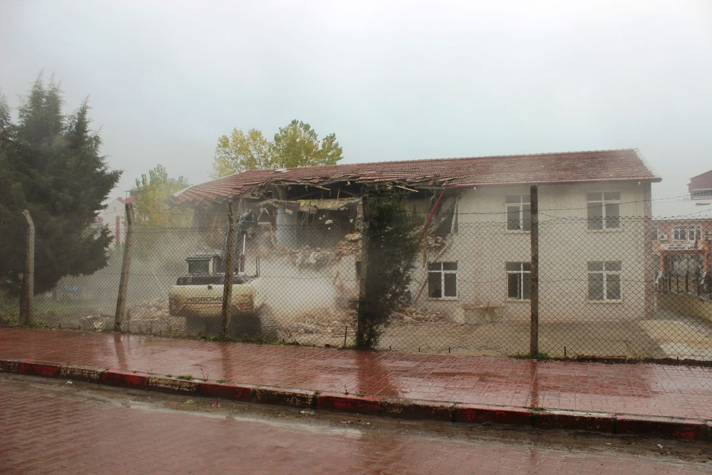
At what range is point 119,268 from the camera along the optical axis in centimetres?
1802

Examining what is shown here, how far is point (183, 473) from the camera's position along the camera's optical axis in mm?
3736

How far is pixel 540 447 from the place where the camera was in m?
4.40

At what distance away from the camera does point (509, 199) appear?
22.5m

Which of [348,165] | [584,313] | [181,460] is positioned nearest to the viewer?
[181,460]

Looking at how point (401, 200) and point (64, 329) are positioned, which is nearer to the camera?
point (401, 200)

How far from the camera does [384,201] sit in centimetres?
819

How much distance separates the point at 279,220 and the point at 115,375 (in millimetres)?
17968

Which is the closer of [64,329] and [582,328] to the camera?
[64,329]

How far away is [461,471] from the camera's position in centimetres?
381

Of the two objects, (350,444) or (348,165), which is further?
(348,165)

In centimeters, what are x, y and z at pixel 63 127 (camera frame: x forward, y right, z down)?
(1495, -819, -308)

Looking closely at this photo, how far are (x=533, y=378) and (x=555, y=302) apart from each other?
47.2 ft

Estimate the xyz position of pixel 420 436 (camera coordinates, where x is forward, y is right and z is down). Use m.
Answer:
(4.73, 0.57, 1.76)

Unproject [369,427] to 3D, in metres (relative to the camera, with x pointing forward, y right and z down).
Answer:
(5.00, 0.12, 1.78)

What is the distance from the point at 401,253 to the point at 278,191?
17565 millimetres

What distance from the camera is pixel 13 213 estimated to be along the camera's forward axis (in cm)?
1313

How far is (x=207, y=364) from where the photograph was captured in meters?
7.16

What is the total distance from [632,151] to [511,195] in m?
8.00

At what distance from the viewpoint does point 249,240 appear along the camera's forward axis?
19469mm

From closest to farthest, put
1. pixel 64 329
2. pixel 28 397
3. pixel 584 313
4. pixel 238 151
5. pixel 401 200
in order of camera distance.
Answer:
pixel 28 397 → pixel 401 200 → pixel 64 329 → pixel 584 313 → pixel 238 151

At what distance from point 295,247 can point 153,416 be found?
17858 mm

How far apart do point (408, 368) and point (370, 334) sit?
1.40 meters
